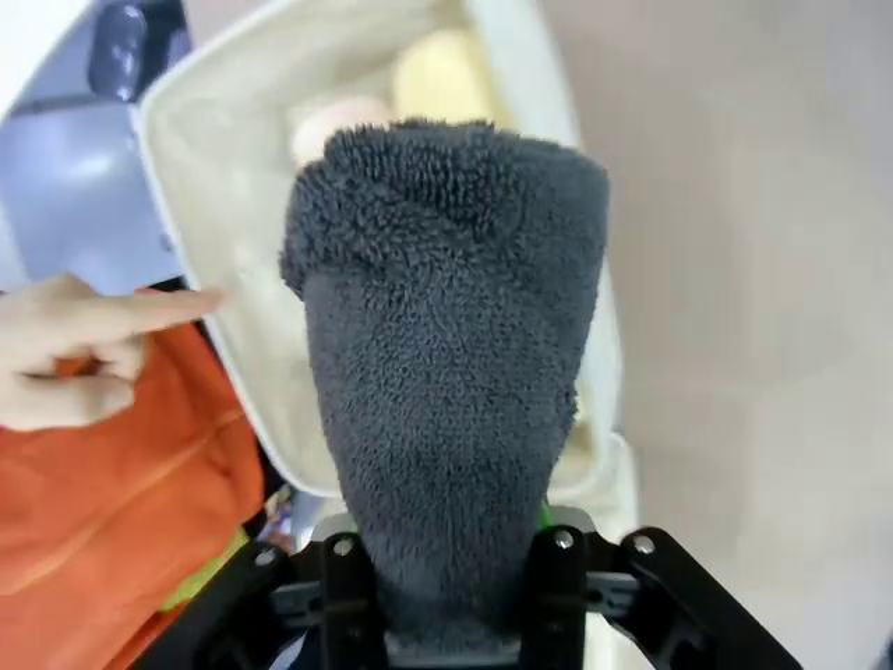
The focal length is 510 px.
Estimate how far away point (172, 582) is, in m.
0.507
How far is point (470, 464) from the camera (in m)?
0.091
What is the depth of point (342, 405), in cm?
9.5
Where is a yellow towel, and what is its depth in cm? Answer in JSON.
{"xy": [438, 77], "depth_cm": 23.7}
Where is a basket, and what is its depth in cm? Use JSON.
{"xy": [264, 376], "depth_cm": 33.4}
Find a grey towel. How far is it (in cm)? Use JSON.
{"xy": [448, 365], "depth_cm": 8.7}
